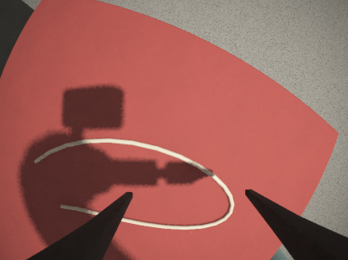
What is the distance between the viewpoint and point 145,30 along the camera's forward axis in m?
0.206

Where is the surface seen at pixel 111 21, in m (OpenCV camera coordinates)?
(-0.082, -0.143, 0.206)

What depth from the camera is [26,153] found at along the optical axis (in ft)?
0.695

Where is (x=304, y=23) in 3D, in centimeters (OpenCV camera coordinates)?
(102.7, -86.1, 104.0)

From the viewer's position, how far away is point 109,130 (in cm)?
21.0

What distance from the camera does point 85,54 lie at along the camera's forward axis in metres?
0.207

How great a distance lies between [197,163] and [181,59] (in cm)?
12.3

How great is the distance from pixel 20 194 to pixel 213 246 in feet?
1.015

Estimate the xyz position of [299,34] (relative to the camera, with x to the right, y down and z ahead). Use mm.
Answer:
(933, -729, 1044)

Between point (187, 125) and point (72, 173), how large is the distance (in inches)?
6.28

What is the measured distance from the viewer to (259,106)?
0.209 m

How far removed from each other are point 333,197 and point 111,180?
1752mm

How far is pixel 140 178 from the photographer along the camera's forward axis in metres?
0.212

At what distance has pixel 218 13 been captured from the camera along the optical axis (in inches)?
41.12

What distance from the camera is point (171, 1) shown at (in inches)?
41.05

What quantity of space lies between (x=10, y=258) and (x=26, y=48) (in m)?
0.432

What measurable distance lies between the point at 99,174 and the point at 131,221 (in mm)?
72

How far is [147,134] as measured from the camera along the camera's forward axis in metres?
0.210
